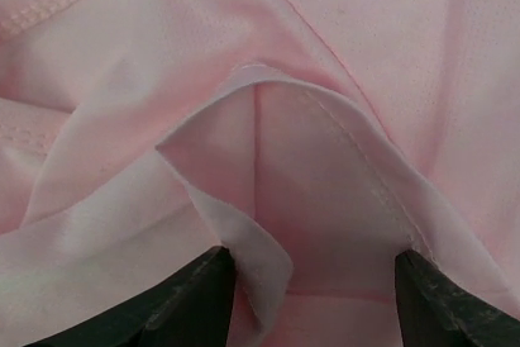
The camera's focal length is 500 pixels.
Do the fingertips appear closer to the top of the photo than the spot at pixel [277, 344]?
Yes.
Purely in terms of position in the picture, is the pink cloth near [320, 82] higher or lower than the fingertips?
The pink cloth near [320, 82] is higher in the picture.
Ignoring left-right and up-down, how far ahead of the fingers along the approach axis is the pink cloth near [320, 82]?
Still 0.032 m.
